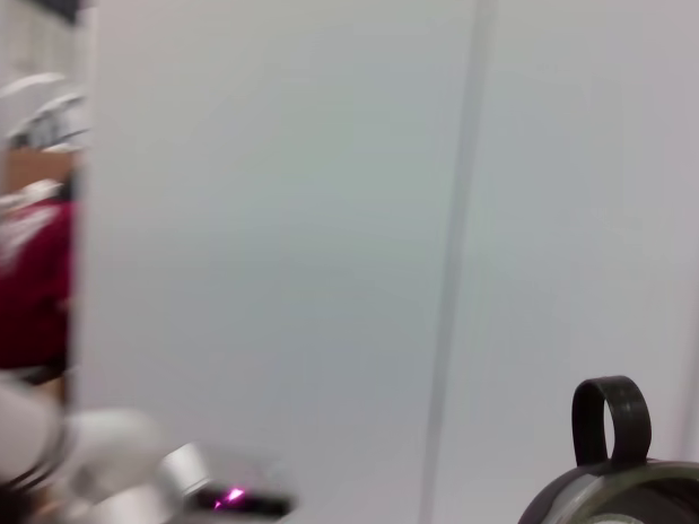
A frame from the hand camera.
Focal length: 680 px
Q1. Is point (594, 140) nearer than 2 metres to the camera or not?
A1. yes

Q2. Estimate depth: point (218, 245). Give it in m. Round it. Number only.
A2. 0.74

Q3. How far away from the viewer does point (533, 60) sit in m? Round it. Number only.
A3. 0.72

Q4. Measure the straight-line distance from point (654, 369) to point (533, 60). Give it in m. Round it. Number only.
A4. 0.38

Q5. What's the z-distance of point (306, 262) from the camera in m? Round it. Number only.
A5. 0.75

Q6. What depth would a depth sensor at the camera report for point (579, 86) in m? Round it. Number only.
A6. 0.72

